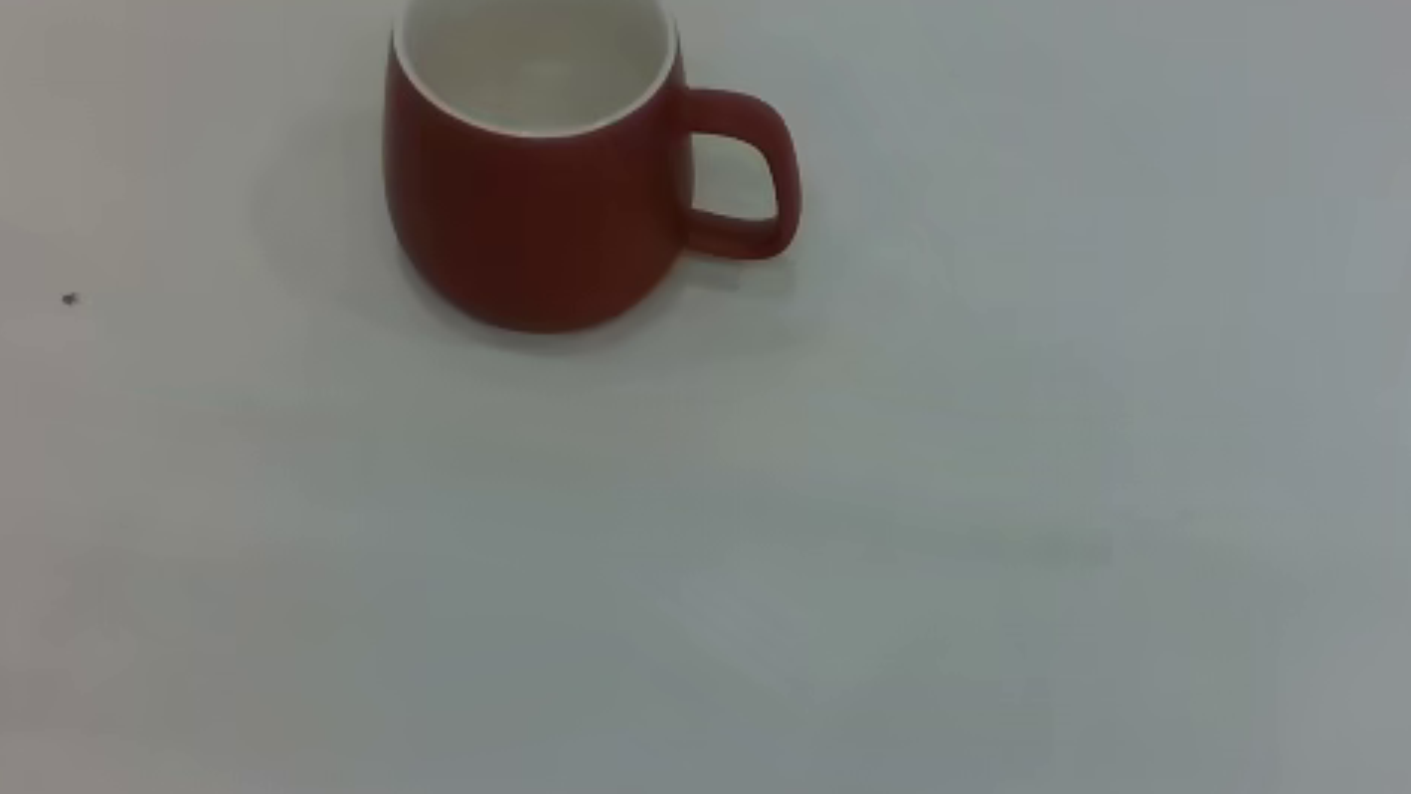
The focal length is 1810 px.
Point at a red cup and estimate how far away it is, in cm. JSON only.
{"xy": [541, 105], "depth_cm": 58.7}
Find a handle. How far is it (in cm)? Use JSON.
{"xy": [711, 111], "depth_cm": 54.7}
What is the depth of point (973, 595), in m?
0.529
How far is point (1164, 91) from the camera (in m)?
0.636
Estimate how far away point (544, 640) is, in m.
0.512
